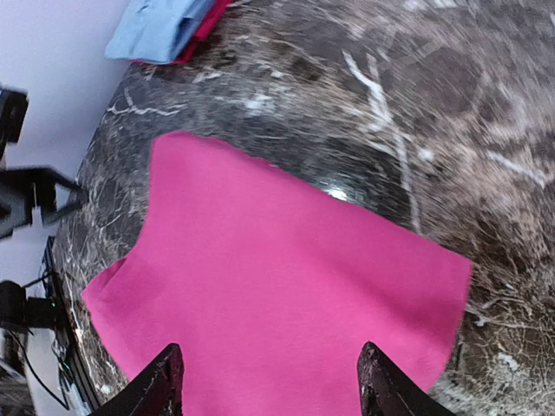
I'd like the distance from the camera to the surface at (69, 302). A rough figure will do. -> 17 inches
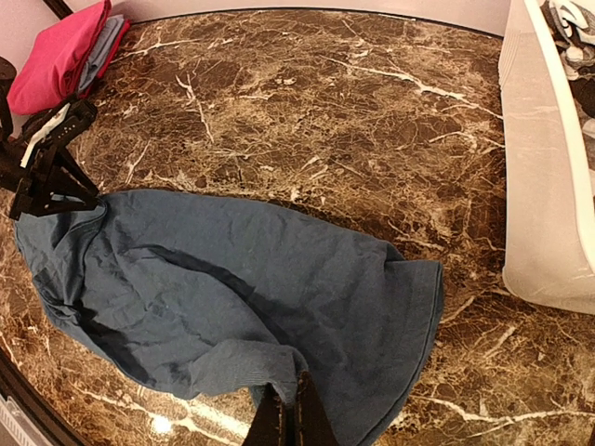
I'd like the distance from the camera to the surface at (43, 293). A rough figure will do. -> 13 inches
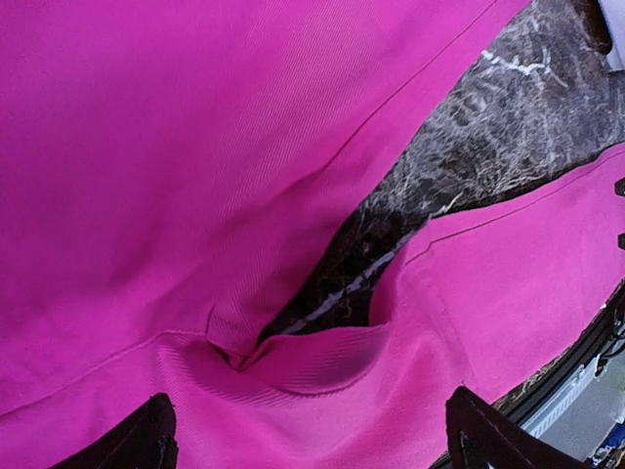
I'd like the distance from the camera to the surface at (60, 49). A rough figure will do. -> 5 inches
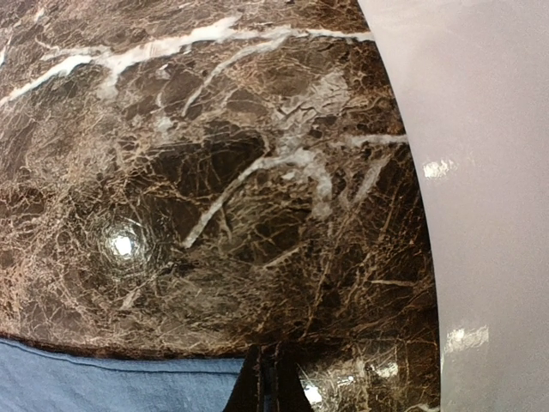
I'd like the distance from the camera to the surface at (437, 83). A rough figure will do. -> 4 inches
